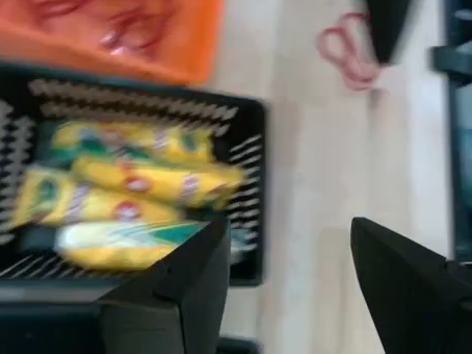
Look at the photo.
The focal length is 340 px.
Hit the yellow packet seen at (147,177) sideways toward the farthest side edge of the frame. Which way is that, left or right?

right

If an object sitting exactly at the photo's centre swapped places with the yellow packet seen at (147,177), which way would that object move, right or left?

left

